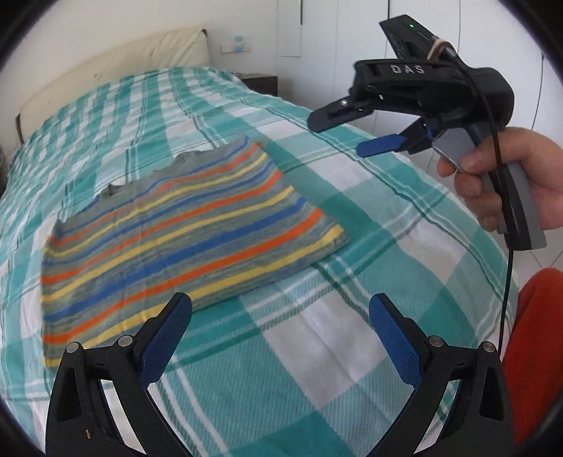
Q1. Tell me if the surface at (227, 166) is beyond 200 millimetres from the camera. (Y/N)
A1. Y

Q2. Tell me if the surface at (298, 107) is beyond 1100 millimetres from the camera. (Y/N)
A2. N

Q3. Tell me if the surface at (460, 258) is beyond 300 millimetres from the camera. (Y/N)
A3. N

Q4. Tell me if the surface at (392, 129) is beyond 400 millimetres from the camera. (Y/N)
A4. Y

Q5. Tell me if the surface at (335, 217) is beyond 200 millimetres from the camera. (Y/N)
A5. Y

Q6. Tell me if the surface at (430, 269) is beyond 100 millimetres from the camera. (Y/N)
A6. Y

